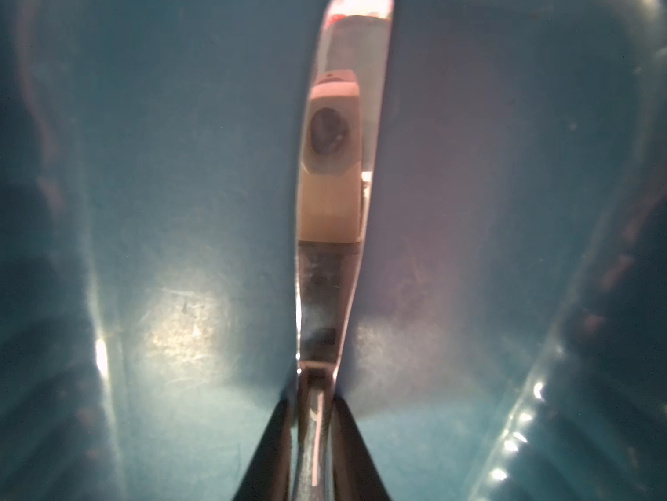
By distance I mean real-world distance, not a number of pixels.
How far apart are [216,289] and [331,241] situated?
0.033 m

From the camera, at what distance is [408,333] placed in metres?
0.089

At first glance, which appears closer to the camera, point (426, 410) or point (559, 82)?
point (559, 82)

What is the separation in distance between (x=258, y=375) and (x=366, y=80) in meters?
0.078

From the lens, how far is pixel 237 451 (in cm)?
9.7

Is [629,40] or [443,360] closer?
[629,40]

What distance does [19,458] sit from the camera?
0.215ft

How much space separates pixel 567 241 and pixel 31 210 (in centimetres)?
12.6

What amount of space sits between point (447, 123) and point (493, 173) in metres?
0.017

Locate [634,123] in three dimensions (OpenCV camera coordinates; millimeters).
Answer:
(66, -26, 70)

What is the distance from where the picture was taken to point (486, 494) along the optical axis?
11.4 centimetres

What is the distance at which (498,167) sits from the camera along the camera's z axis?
0.073m

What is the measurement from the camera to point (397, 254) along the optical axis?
79 mm

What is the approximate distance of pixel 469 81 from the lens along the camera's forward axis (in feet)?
0.214

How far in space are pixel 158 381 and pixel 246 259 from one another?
0.047 meters

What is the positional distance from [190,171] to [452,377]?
0.094m

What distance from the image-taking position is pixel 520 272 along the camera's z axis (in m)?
0.085

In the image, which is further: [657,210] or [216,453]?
[216,453]

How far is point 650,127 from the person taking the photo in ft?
0.231

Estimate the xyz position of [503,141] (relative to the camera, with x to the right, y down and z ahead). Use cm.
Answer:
(3.9, -2.3, 7.1)

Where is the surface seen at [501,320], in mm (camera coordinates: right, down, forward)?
(49, 19, 91)
